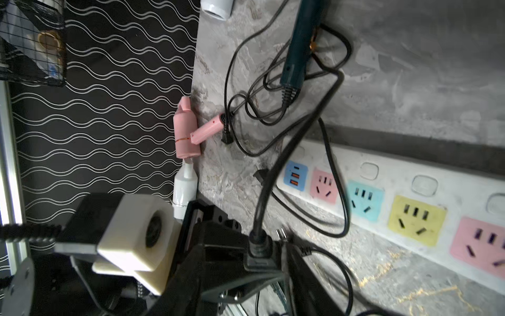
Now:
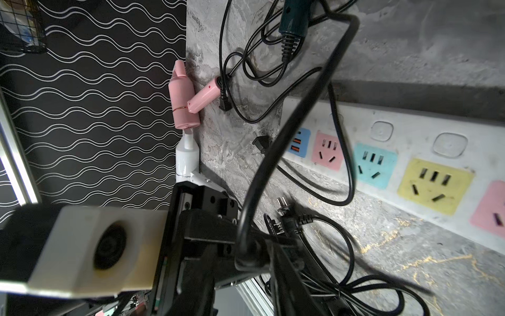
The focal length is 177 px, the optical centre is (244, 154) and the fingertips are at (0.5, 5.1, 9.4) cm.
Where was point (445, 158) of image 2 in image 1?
[422, 196]
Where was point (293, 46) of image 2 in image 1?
[291, 95]
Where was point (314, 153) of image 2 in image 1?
[312, 188]
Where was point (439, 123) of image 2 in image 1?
[415, 167]
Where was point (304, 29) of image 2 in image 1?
[300, 82]
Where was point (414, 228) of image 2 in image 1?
[404, 260]
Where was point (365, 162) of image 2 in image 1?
[358, 198]
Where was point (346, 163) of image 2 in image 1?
[340, 198]
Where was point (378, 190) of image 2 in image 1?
[370, 224]
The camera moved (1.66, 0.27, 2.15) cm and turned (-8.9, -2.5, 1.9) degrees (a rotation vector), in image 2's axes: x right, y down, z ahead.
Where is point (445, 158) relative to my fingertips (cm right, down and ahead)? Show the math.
Same point in image 1: (422, 196)
Lens distortion: small, but non-square pixels can throw off triangulation
Estimated depth ≈ 13.1 cm
Right of the camera = (x - centre x) × depth / focal length = (445 - 244) × 13.1 / 177 = 14.9 cm
Down from the camera = (y - centre y) × depth / focal length = (158 - 154) × 13.1 / 177 = 0.3 cm
From the fingertips = (right, down, depth) - fingertips = (14.9, 0.3, 13.1) - (0.5, 5.1, 9.4) = (14.4, -4.8, 3.7) cm
Between the fingers? no
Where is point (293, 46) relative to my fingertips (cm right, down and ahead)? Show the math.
Same point in image 1: (291, 95)
Lens distortion: small, but non-square pixels can throw off triangulation
Estimated depth ≈ 22.8 cm
Right of the camera ≈ 6.3 cm
Down from the camera ≈ -13.0 cm
From the fingertips = (right, down, depth) - fingertips = (6.3, -13.0, 22.8) - (0.5, 5.1, 9.4) = (5.8, -18.1, 13.4) cm
Between the fingers? no
